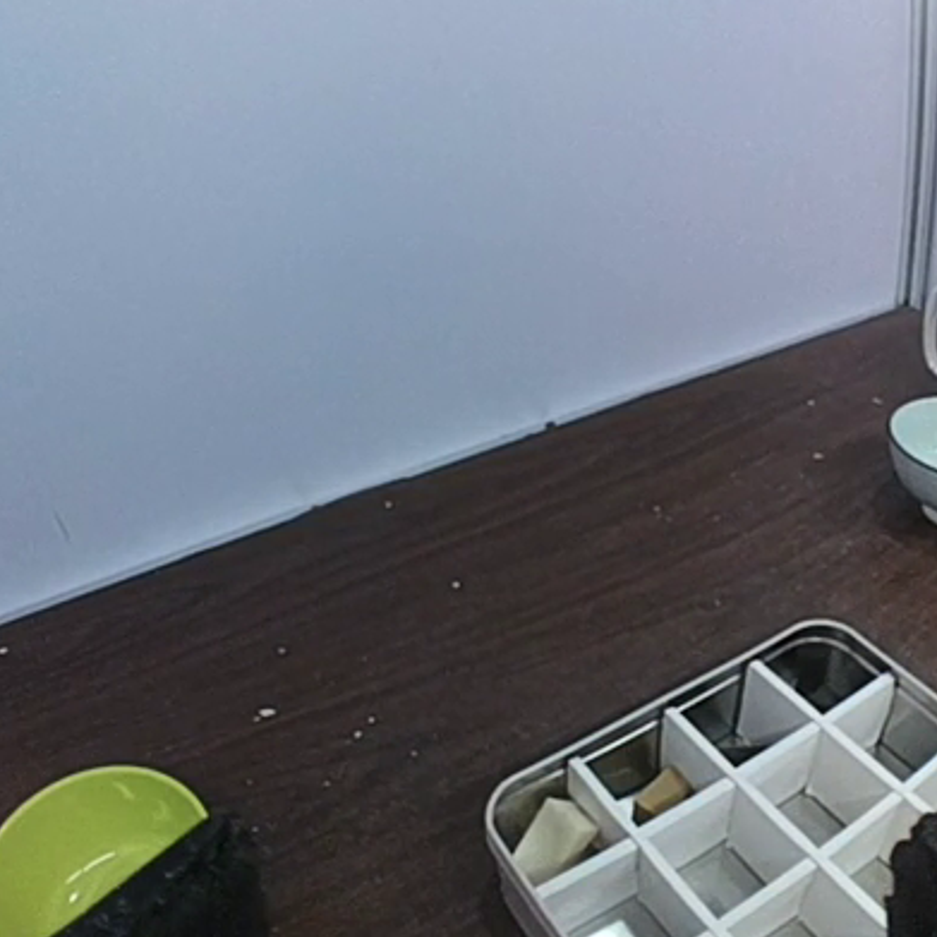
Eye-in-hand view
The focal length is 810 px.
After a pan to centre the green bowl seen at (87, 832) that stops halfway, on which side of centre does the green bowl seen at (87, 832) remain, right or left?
left
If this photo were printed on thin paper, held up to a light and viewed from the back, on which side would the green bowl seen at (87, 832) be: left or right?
right
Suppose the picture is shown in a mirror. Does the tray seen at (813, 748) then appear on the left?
yes
